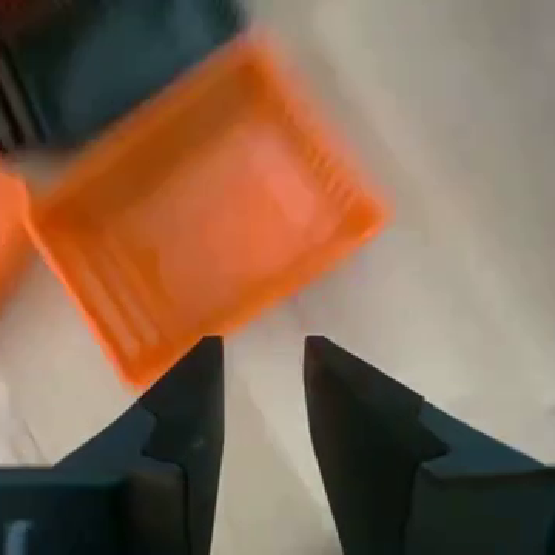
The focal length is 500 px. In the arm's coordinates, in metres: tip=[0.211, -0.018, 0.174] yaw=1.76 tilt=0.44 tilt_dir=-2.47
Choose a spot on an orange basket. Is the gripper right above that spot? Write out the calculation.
Orange basket: pixel (210, 216)
Where the gripper would land: (306, 318)
Gap right in the picture ≈ -0.057 m
Gap up in the picture ≈ 0.062 m
Picture right, in the arm's axes = (cos(yaw), sin(yaw)) = (cos(1.76), sin(1.76)) = (-0.188, 0.982)
Picture up, in the arm's axes = (-sin(yaw), cos(yaw)) = (-0.982, -0.188)
Move = gap right × picture right + gap up × picture up = -0.057 × (-0.188, 0.982) + 0.062 × (-0.982, -0.188) = (-0.050, -0.068) m
Target = tip + move = (0.211, -0.018) + (-0.050, -0.068) = (0.161, -0.086) m
Distance to move = √((-0.050)² + (-0.068)²) = 0.084 m
Lined up (within 0.02 m)? 0.084 ≥ 0.02, so no
